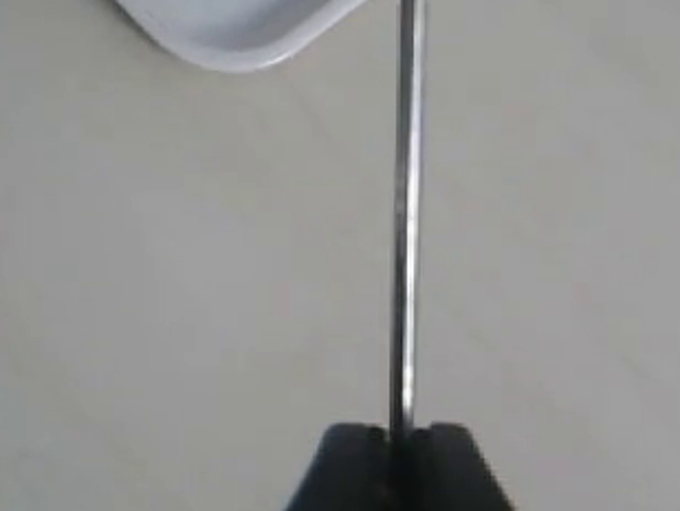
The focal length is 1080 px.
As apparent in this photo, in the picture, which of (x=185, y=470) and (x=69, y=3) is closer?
(x=185, y=470)

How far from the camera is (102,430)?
1.026 ft

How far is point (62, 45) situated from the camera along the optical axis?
1.110 ft

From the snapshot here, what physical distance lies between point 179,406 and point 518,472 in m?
0.101

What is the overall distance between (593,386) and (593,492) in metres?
0.031

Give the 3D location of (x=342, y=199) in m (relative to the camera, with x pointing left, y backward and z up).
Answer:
(-0.001, -0.336, 0.017)

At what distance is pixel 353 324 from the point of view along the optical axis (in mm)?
327

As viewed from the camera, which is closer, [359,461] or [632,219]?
[359,461]

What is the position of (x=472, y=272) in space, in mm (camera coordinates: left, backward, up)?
(-41, -335, -5)

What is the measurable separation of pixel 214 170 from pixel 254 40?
0.044 meters

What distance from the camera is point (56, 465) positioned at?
1.016ft

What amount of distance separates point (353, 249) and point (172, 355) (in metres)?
0.062

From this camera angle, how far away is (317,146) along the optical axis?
34.0 centimetres

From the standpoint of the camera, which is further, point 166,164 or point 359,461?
point 166,164

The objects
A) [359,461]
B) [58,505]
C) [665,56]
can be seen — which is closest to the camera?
[359,461]

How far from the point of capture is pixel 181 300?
324mm

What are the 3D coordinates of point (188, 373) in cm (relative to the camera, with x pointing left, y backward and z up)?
(4.4, -31.9, -3.4)

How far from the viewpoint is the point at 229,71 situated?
1.103 feet

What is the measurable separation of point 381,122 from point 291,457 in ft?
0.352

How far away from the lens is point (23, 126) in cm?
33.1

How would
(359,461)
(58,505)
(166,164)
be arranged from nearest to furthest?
(359,461)
(58,505)
(166,164)

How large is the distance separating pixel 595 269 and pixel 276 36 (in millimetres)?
125

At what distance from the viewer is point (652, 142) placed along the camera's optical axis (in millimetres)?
353
